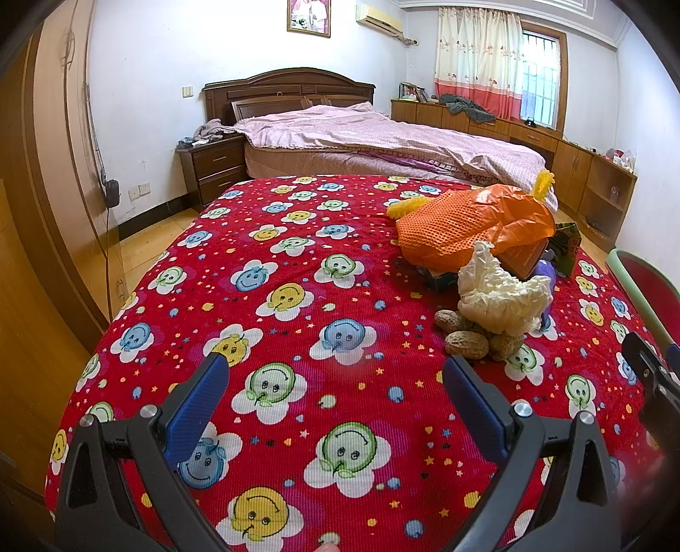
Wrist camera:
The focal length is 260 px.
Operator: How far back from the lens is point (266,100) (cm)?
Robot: 179.4cm
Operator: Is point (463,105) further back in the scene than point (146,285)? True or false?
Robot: True
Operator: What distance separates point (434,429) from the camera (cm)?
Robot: 11.1cm
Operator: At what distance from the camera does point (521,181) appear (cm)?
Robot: 67.6cm
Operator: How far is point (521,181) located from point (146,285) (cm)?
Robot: 99.6cm
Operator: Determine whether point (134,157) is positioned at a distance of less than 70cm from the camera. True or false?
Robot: False
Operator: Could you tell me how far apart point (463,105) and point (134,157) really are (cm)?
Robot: 347.2cm
